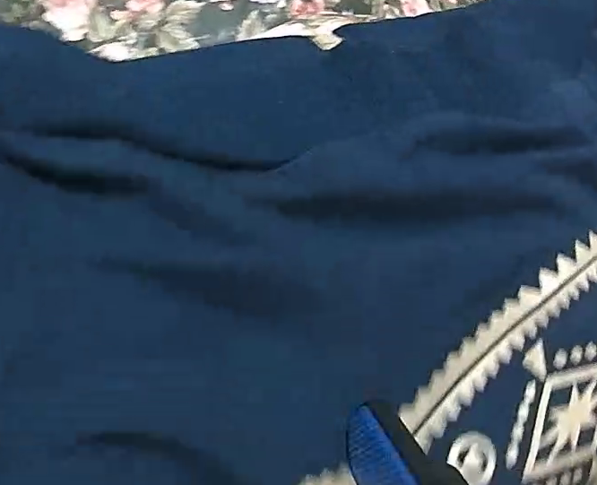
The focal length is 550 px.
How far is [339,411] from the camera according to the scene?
120 mm

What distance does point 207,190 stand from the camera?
0.15m

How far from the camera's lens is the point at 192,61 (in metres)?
0.20

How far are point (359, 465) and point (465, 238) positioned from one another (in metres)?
0.07

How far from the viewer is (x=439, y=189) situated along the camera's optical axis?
156 mm

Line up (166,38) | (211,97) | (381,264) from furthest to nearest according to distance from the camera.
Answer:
(166,38)
(211,97)
(381,264)

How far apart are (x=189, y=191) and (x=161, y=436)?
7.1 centimetres

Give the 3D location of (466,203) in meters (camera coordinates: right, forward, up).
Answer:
(0.049, 0.154, 0.011)

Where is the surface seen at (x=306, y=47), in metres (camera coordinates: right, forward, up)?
(0.006, 0.209, 0.077)

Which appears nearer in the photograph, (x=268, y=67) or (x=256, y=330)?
(x=256, y=330)

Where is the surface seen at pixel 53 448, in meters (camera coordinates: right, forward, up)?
(-0.049, 0.099, -0.043)

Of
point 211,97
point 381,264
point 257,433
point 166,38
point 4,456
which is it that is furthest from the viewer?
point 166,38

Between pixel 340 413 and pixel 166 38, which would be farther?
pixel 166 38

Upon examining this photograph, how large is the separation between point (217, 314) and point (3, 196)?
69mm

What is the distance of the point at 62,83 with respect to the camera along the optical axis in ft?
0.55

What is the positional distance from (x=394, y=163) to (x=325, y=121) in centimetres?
3.4

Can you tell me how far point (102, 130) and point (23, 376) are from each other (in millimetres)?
86

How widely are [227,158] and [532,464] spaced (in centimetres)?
12.1

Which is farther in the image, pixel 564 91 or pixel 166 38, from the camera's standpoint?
pixel 166 38

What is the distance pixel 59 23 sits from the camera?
36.3cm

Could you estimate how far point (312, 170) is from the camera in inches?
6.38

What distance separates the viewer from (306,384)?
12.4cm

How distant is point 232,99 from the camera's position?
0.18m
